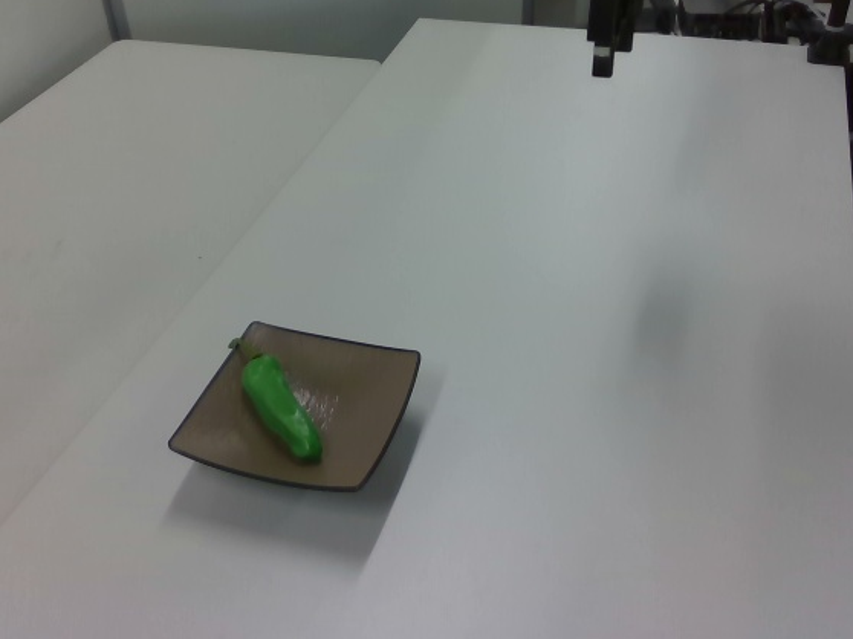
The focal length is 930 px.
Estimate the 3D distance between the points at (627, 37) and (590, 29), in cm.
12.5
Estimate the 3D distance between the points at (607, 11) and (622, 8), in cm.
3.8
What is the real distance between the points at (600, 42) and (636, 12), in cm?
11.5
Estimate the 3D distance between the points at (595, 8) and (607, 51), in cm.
5.3
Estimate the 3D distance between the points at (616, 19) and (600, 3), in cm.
3.7
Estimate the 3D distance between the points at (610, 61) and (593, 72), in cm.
2.2
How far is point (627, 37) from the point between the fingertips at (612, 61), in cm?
4.7
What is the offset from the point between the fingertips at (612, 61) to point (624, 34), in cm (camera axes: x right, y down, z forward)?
2.0, -3.7, 2.2
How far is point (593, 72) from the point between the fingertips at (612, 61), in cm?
5.0
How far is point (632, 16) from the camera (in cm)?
107.5
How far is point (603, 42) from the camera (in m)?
0.987
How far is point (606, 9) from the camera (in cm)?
97.0
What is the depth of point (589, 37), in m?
0.989
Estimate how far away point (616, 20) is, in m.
0.997
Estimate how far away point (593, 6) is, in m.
0.975
